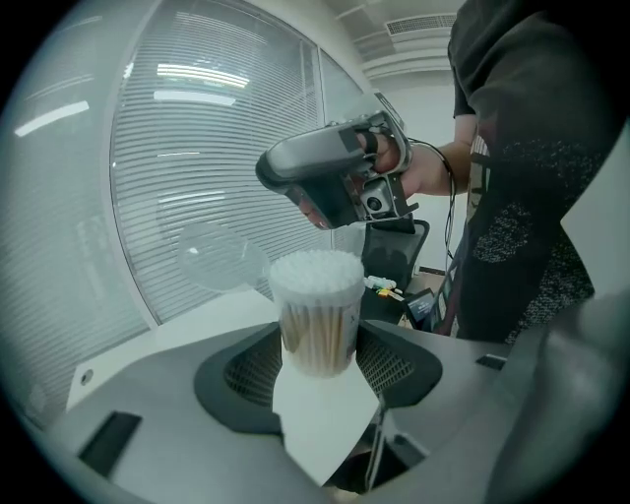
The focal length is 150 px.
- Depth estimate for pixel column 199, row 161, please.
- 38.4 centimetres.
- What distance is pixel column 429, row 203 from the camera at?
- 149.7 centimetres.
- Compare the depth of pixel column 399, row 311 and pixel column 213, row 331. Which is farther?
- Pixel column 399, row 311.
